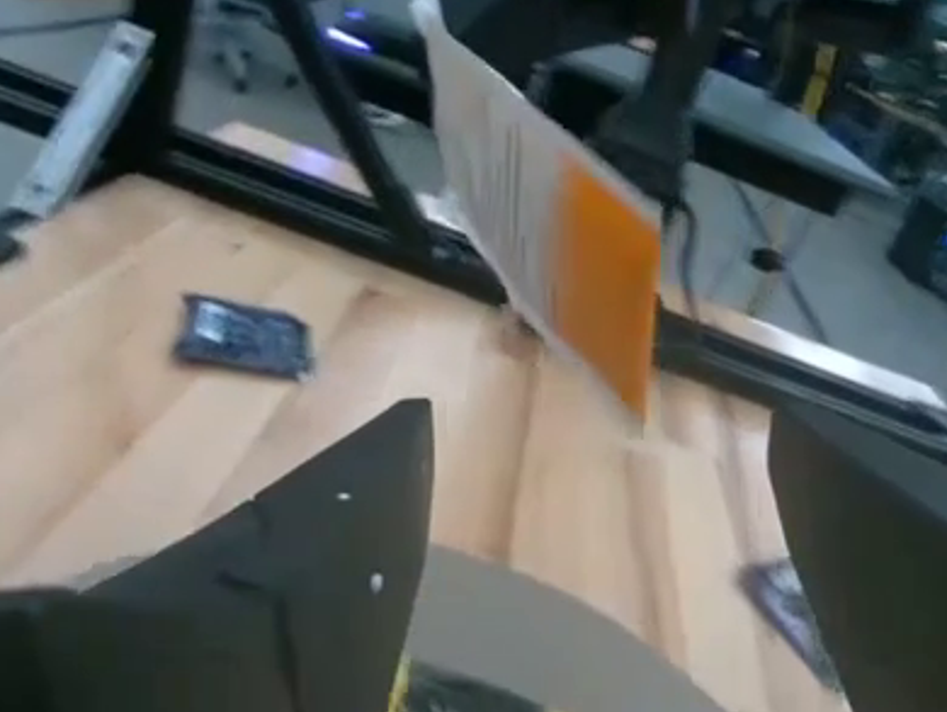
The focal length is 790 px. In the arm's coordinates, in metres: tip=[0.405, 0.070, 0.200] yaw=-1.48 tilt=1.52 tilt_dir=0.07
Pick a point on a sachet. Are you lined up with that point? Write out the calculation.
Sachet: at (557, 249)
Spot straight below the gripper: below the image
Error right in the image ~ -0.012 m
Error up in the image ~ 0.036 m
Image right, in the arm's axes = (cos(yaw), sin(yaw)) = (cos(-1.48), sin(-1.48)) = (0.091, -0.996)
Image up, in the arm's axes = (-sin(yaw), cos(yaw)) = (0.996, 0.091)
Move = error right * image right + error up * image up = -0.012 * (0.091, -0.996) + 0.036 * (0.996, 0.091) = (0.035, 0.015) m
New position = tip + move = (0.405, 0.070) + (0.035, 0.015) = (0.440, 0.085) m
Length of the move = sqrt(0.035**2 + 0.015**2) = 0.038 m
Lined up (within 0.02 m)? 0.038 >= 0.02, so no
